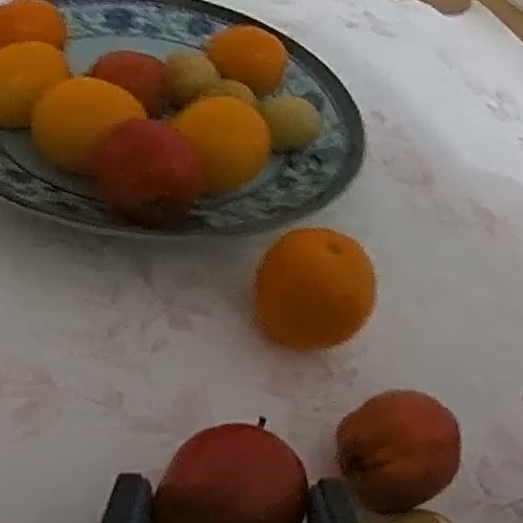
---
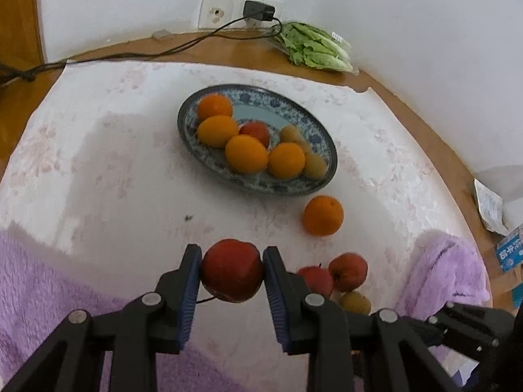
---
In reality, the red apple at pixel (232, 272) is 29mm wide.
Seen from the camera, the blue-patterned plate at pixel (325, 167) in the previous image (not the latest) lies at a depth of 213mm.
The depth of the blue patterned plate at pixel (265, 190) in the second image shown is 212mm.
